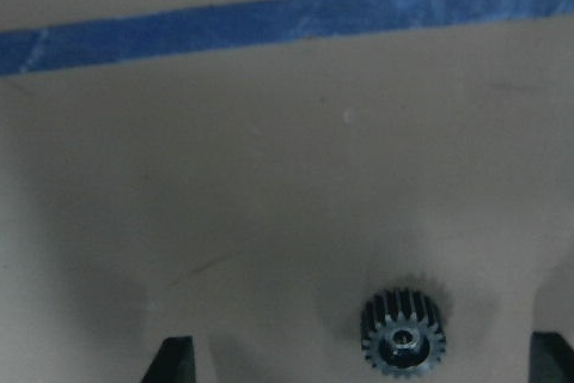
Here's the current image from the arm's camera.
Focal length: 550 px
Determine the lateral and vertical displacement of the end effector required to align it with the small black bearing gear in the gripper's frame.
Right 1.0cm and up 1.4cm.
depth of the small black bearing gear
Roughly 14.2cm.
